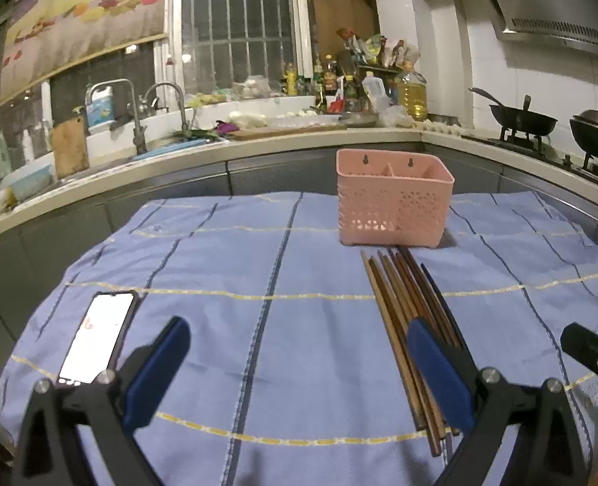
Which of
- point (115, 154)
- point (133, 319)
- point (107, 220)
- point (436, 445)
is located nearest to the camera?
point (436, 445)

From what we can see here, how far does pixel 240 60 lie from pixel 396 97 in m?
0.865

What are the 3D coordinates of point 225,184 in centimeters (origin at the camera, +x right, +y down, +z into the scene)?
(-20.9, -16.7, 72.4)

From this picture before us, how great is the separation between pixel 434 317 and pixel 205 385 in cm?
22.8

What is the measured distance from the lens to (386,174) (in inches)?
15.49

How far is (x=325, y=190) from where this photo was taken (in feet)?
2.747

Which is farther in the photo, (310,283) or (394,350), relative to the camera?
(310,283)

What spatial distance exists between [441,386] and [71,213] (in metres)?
0.873

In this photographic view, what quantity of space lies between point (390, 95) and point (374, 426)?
1.328 metres

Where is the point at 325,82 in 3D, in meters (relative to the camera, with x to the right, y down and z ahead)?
(0.144, -0.861, 1.232)

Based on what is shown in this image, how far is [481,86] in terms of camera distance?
0.961 m

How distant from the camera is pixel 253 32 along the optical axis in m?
1.157

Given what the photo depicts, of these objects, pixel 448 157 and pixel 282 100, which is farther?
pixel 282 100

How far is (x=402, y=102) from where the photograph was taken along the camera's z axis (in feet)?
3.480

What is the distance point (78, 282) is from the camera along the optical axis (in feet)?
0.984

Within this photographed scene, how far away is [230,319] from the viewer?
0.257 m

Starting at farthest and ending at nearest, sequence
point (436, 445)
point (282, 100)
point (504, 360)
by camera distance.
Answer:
point (282, 100)
point (504, 360)
point (436, 445)

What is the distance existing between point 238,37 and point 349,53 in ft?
2.066

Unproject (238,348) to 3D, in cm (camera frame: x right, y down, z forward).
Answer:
(-5.5, 9.6, 22.5)

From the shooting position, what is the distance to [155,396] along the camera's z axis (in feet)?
0.232

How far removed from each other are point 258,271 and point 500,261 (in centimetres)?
34.7

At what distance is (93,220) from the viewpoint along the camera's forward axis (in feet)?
1.968

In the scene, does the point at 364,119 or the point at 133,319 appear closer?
the point at 133,319
